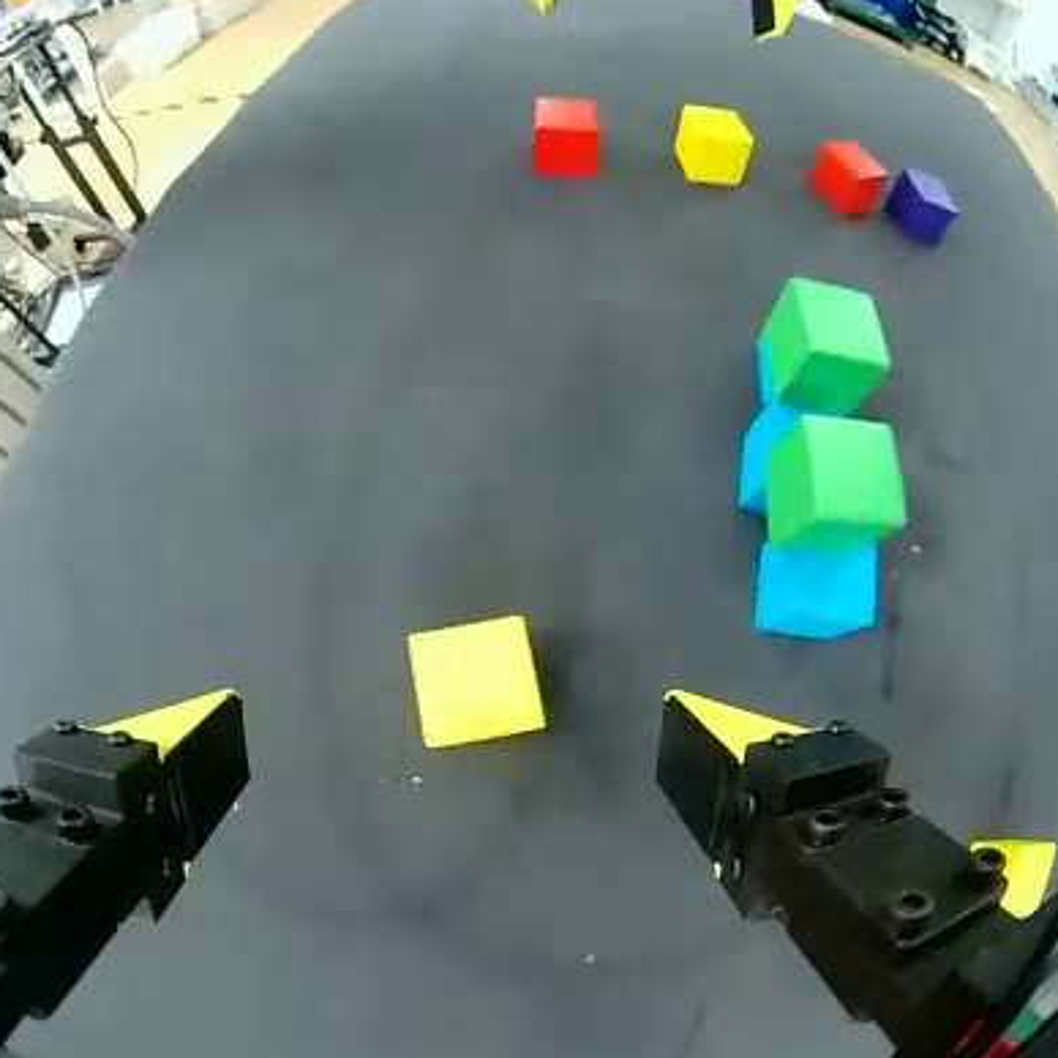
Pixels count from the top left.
Making a collage where they overlap and the real depth order is kept, which of the green cube at x=833, y=464 or the purple cube at x=920, y=205 goes in front?
the green cube

Should the photographer's focus distance for the purple cube at x=920, y=205 be set nearer or farther compared with that for the yellow cube at x=475, y=683?
farther

Imagine looking back at the camera from the far side of the scene. Would the green cube at x=833, y=464 be on your right or left compared to the yellow cube at x=475, y=683?
left

Consider two claims. First: the red cube at x=568, y=124 is farther from the lens than the yellow cube at x=475, y=683. Second: the yellow cube at x=475, y=683 is farther from the lens than the red cube at x=568, y=124. Which one is correct, the first claim or the second claim?
the first claim

Turned a quarter turn counterclockwise, would the yellow cube at x=475, y=683 sit above the green cube at x=833, y=464 in the picture?
no

Going sideways from the right border of the picture to the purple cube at x=920, y=205, would the path cross the red cube at x=568, y=124's horizontal position?
no

